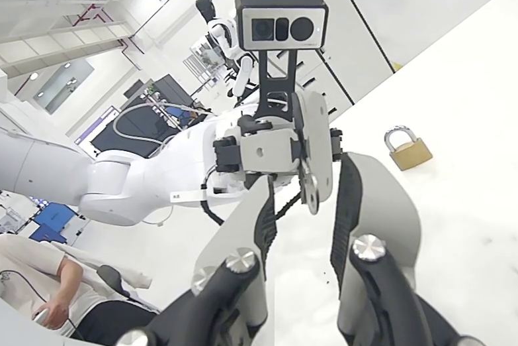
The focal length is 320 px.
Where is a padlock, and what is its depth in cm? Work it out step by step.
Location: (413, 153)
Endpoints: (391, 157), (419, 137)
Apparent size = sqrt((419 - 391)**2 + (157 - 137)**2) = 34 px
Real size ~ 4.1 cm
Distance = focal length * real size / apparent size = 320 * 4.1 / 34 = 38.6 cm
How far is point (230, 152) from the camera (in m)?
0.230
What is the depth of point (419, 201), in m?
0.362
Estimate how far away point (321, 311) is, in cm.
35.0
